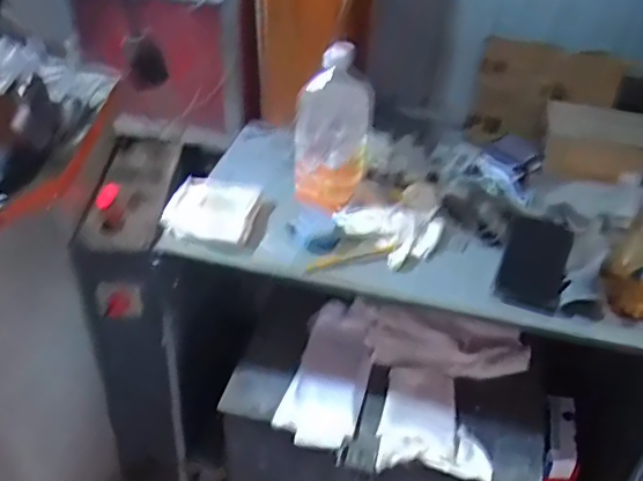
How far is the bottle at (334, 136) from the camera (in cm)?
92.8
